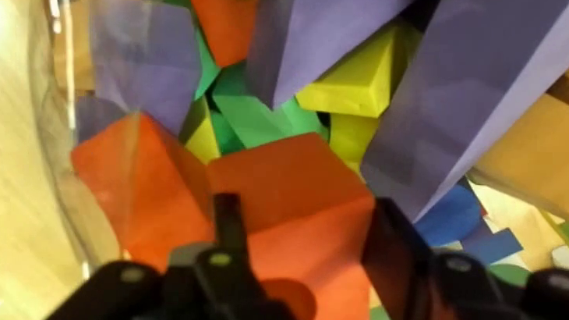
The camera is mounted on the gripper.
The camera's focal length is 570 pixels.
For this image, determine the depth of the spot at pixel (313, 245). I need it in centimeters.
Somewhere near 16.0 centimeters.
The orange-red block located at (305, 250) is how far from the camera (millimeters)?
Maybe 159 millimeters.
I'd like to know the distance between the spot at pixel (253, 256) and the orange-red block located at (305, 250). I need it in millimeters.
Roughly 15 millimeters in a straight line.
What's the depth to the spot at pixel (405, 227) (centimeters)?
Maybe 15.1 centimeters.
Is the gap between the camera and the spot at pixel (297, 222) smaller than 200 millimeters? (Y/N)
Y
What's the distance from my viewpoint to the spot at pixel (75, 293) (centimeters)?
Its depth is about 10.5 centimeters.
